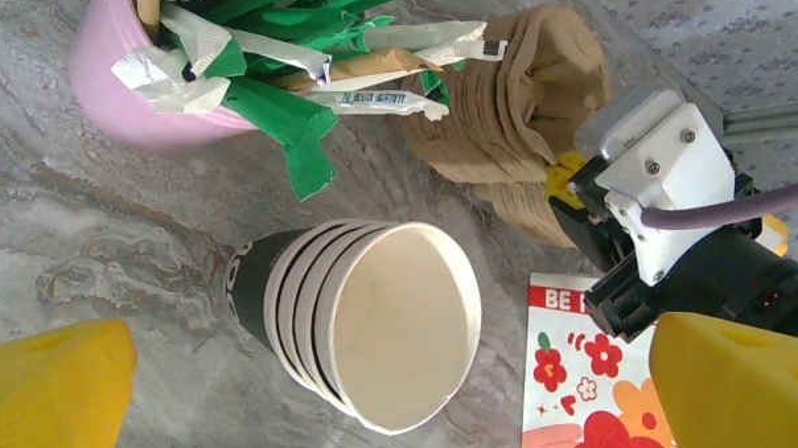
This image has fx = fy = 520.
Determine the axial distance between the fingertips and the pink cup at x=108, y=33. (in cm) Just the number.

13.1

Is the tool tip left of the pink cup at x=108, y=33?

no

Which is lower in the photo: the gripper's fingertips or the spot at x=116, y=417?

the spot at x=116, y=417

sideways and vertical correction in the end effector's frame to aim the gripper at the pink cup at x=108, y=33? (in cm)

left 10.9 and up 2.6

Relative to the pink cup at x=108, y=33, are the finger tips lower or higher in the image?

lower

